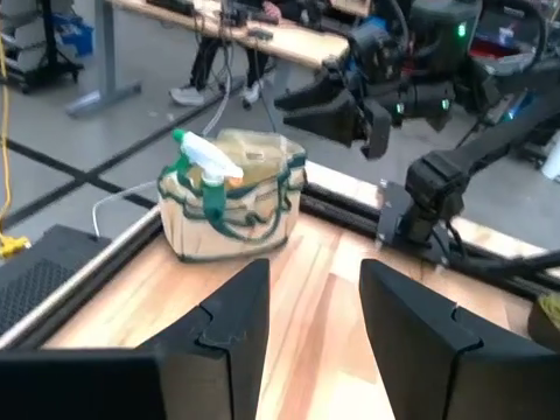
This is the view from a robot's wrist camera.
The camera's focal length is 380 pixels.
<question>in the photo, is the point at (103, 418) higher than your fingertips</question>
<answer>No</answer>
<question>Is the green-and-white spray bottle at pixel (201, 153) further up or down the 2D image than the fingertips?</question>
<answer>Up</answer>
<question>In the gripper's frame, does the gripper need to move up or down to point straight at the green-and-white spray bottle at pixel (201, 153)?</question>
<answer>Down</answer>
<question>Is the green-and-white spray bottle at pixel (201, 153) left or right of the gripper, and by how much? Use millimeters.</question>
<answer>109 mm to the left</answer>
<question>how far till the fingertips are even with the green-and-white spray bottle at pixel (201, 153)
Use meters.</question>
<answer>Roughly 0.352 m</answer>
